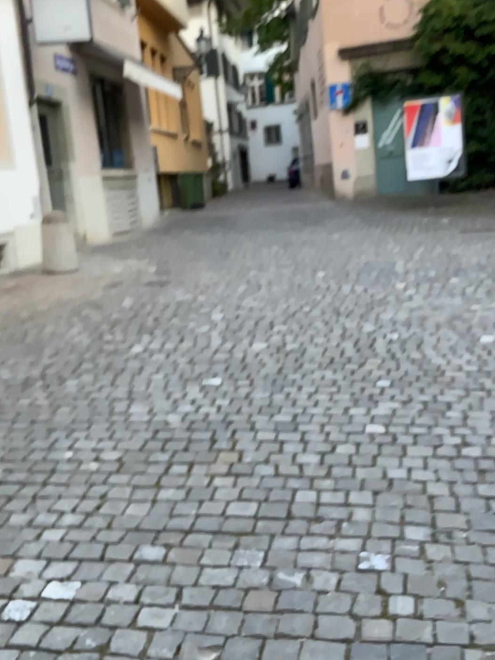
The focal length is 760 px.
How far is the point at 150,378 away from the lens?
422 centimetres

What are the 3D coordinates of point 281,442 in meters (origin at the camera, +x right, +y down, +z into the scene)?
(0.15, 0.48, 3.28)

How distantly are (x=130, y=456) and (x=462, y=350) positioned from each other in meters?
2.16

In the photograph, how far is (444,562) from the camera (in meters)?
2.34

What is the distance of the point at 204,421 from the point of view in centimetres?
356

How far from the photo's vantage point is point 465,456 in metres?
3.06

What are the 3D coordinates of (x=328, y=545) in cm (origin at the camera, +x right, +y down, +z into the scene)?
(26, 69, 247)

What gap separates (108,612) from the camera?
2.20 metres

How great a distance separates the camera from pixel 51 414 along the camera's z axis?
3.77 m

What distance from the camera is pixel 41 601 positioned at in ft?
7.44

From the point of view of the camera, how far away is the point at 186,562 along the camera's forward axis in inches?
95.3

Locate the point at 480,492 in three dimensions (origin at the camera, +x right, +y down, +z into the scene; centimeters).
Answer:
(84, 59, 277)

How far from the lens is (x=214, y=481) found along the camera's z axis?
296cm

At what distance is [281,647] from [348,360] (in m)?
2.49
